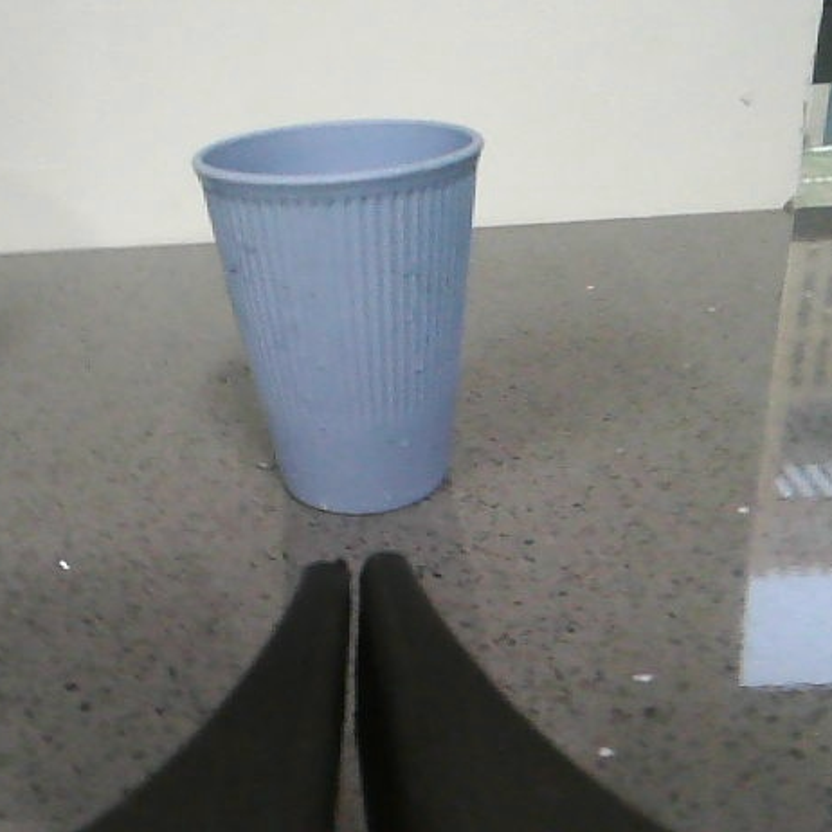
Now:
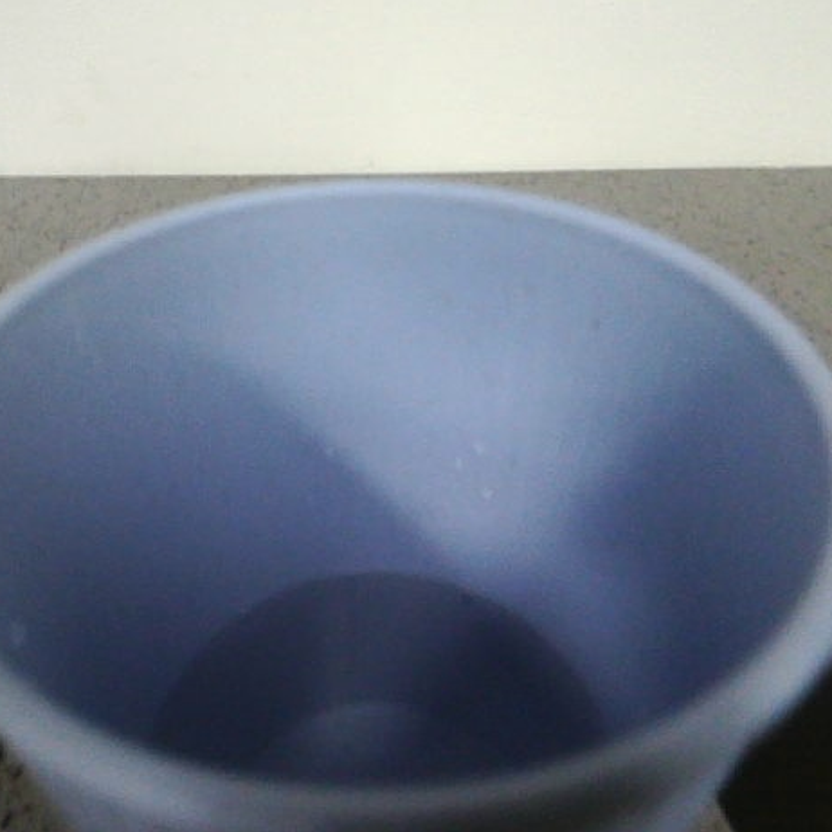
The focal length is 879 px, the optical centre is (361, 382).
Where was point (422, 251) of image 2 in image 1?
[363, 147]
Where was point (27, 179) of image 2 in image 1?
[143, 247]
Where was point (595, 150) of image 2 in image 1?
[524, 209]
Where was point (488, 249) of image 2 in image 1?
[389, 141]
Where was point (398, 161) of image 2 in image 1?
hidden
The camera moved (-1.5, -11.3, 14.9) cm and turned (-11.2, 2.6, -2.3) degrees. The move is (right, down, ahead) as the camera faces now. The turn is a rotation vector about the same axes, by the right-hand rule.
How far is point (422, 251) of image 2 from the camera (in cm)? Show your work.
Match in image 1: (363, 147)
Lens distortion: small
With the camera's turn undone = (363, 147) rotated by (11.2, -2.6, 2.3) degrees = (335, -51)
Shift in y = -51 - 251 = -302 px
Pixels from centre = -51 - 382 = -433 px
Depth = (focal length * move down - pixels from centre * move ahead) / shift = (879 * (-11.3) - (-433) * 14.9) / (-302) = (-9932.7 - (-6451.7)) / (-302) = -3481 / (-302) = 11.5 cm
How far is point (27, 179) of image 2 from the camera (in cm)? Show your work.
Match in image 1: (143, 247)
Lens distortion: small
With the camera's turn undone = (143, 247) rotated by (11.2, -2.6, 2.3) degrees = (97, 50)
Shift in y = 50 - 179 = -129 px
Pixels from centre = 50 - 382 = -332 px
Depth = (focal length * move down - pixels from centre * move ahead) / shift = (879 * (-11.3) - (-332) * 14.9) / (-129) = (-9932.7 - (-4946.8)) / (-129) = -4985.9 / (-129) = 38.7 cm
